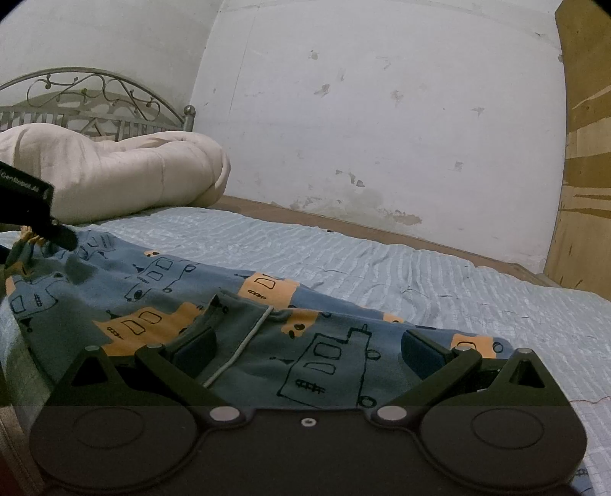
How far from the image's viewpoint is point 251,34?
146.3cm

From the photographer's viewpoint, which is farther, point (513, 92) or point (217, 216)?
point (513, 92)

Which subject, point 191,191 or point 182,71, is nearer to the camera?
point 191,191

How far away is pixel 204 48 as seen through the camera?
62.44 inches

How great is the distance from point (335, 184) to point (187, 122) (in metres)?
1.166

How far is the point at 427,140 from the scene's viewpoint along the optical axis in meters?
1.280

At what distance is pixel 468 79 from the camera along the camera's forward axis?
3.658 feet

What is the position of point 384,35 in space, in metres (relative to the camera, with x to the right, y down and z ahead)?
(0.428, -1.300, 1.206)

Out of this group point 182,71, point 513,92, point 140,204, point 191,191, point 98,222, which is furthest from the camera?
point 182,71

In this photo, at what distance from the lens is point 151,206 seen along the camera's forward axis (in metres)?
0.645

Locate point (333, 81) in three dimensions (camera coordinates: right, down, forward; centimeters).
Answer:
(13.5, -102.0, 137.4)

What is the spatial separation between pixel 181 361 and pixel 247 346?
0.057 metres

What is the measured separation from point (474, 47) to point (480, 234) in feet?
3.566

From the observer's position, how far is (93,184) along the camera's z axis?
0.407 m

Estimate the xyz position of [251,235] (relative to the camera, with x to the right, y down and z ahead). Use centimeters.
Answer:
(-10.9, -5.0, 52.2)

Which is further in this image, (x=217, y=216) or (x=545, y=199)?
(x=545, y=199)

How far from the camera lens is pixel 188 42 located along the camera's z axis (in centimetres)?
142.3

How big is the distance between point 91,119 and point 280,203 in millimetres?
1244

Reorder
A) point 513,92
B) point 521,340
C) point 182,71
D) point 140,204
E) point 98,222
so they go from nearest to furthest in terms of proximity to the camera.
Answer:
point 521,340 < point 98,222 < point 140,204 < point 513,92 < point 182,71

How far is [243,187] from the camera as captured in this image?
67.14 inches

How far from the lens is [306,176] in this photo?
154.8 cm

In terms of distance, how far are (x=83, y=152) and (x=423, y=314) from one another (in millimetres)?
644

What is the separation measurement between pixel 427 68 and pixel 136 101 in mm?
1684
